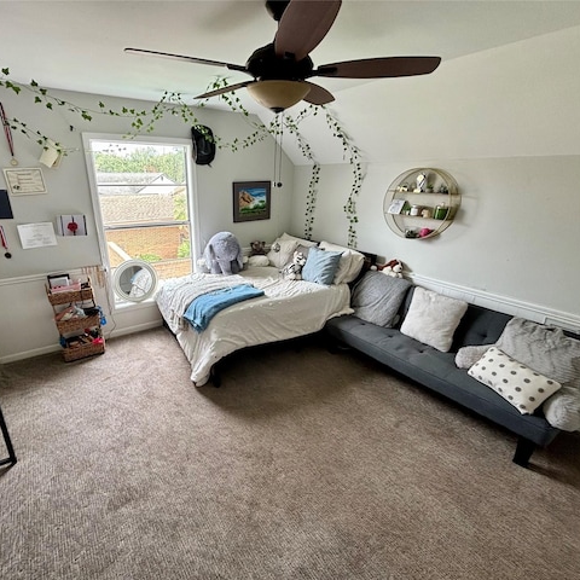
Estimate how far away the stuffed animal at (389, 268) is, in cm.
302.7
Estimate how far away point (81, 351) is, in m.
2.889
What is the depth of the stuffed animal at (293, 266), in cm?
331.1
